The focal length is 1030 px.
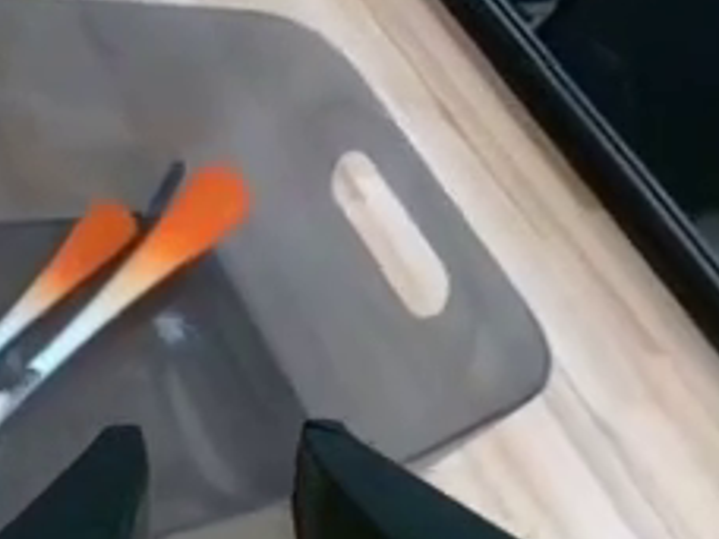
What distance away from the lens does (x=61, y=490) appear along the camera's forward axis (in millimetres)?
84

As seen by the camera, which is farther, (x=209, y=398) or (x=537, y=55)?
(x=537, y=55)

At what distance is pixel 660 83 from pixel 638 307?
2.165 m

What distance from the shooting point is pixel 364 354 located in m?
0.319

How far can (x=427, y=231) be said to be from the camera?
301 millimetres

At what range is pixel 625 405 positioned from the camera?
0.440 meters

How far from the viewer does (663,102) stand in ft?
8.371

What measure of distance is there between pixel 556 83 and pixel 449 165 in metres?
0.105

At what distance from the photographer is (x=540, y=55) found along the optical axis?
57.5cm

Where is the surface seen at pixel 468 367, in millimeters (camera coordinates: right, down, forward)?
(27, 26, 287)

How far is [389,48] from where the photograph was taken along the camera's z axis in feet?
1.726

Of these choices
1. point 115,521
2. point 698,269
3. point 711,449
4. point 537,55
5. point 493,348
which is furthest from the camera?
point 537,55

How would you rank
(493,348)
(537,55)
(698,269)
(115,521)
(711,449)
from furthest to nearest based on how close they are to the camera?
(537,55) → (698,269) → (711,449) → (493,348) → (115,521)

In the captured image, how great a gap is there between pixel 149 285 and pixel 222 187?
0.041 metres

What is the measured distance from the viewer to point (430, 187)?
0.986ft

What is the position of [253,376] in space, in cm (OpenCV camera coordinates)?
(-3.4, 3.4, 32.7)

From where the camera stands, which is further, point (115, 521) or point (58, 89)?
point (58, 89)

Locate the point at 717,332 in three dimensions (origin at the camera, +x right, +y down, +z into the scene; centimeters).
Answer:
(15.6, 2.9, 50.7)

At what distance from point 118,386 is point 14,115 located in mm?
93

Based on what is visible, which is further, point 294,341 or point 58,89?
point 294,341

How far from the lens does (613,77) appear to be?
257.1cm

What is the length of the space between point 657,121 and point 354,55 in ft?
7.191

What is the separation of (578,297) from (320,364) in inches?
6.92
